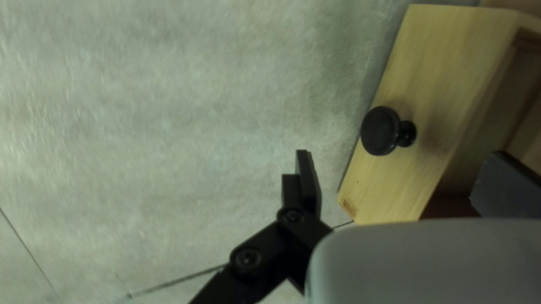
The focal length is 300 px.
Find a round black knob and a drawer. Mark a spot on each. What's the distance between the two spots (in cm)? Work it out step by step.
Round black knob: pixel (380, 131), depth ≈ 18.3 cm
Drawer: pixel (428, 73), depth ≈ 18.0 cm
Gap in the image plane ≈ 4.4 cm
Depth gap = 18.3 - 18.0 = 0.3 cm
Straight-line distance = √(gap in the image plane² + depth gap²) = √(4.4² + 0.3²) = 4.4 cm
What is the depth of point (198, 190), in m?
0.212
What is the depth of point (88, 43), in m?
0.150
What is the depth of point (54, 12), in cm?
14.0
